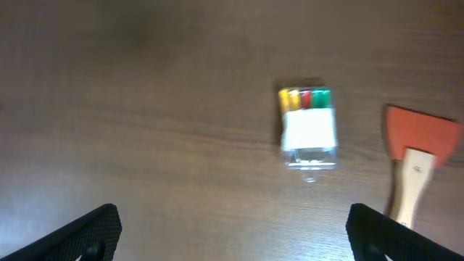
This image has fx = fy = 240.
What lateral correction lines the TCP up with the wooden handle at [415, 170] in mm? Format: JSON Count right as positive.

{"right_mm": 244}

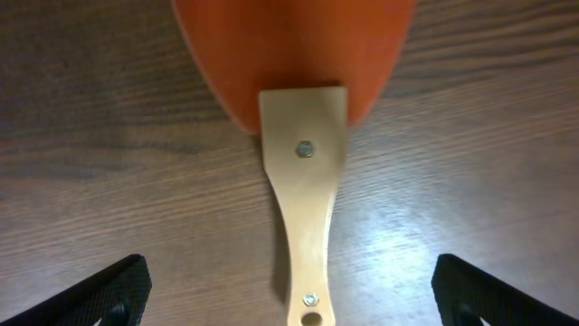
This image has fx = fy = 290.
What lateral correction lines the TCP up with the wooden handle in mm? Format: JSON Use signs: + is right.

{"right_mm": 7}

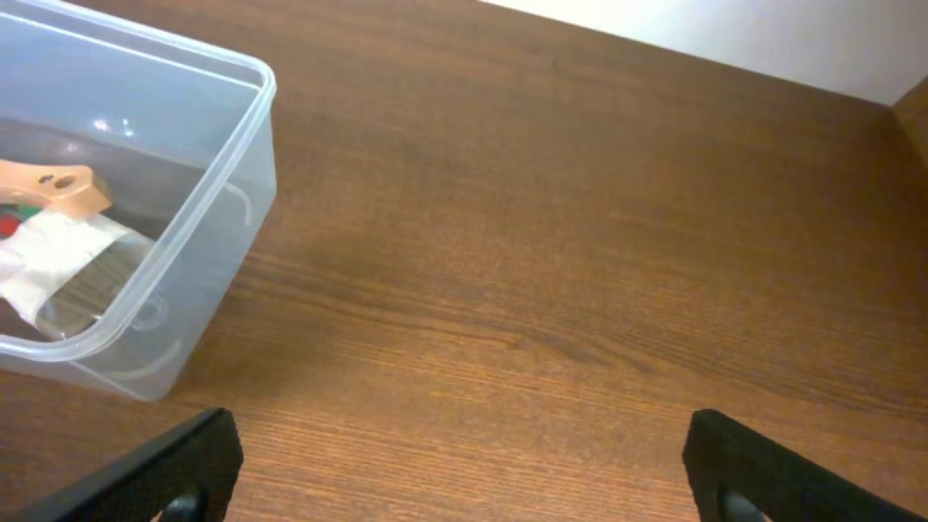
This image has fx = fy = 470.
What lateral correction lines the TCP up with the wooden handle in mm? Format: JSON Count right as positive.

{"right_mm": -208}

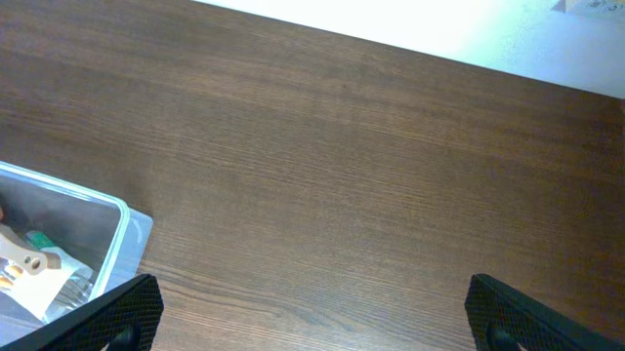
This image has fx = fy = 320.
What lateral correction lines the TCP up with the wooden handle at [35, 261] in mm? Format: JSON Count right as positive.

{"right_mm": -292}

